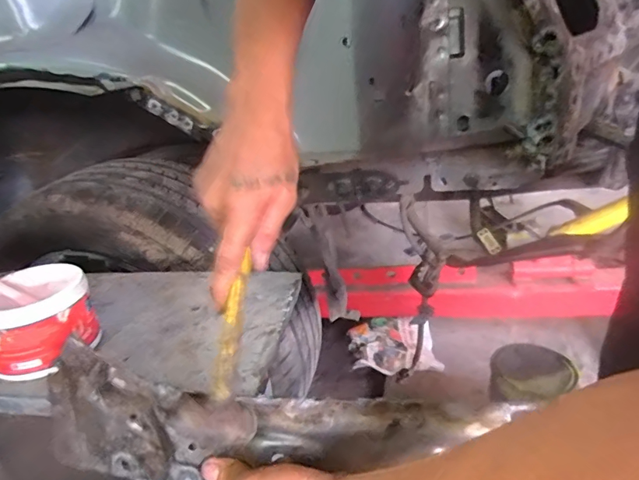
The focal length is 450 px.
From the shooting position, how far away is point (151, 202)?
2.443 feet

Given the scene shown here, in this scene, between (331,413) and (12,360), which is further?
(12,360)

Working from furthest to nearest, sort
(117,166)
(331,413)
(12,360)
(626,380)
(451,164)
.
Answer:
1. (117,166)
2. (451,164)
3. (12,360)
4. (331,413)
5. (626,380)

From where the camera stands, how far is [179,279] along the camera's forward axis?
1.918 ft

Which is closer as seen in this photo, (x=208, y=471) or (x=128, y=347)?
(x=208, y=471)

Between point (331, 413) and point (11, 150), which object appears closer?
point (331, 413)

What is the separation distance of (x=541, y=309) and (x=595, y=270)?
17.3cm

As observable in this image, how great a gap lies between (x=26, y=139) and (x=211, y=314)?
83.5 centimetres

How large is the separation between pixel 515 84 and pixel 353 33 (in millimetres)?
222

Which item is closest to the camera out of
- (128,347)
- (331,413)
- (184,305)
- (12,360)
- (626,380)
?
(626,380)

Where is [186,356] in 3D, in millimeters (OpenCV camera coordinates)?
(-133, 116, 435)

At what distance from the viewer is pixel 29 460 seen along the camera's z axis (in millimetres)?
975

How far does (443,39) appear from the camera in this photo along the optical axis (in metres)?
0.59

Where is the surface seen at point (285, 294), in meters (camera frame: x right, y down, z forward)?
(-0.042, 0.065, 0.533)

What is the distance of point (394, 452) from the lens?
34.8cm

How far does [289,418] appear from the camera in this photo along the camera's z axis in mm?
352

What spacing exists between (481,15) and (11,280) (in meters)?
0.64

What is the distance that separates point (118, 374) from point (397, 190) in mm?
479

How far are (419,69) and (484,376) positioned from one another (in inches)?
37.60

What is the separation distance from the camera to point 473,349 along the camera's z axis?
1.35m

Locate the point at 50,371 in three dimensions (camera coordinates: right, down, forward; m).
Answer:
(-0.261, 0.127, 0.414)

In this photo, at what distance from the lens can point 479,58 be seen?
596mm

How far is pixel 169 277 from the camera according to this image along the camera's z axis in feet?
1.95
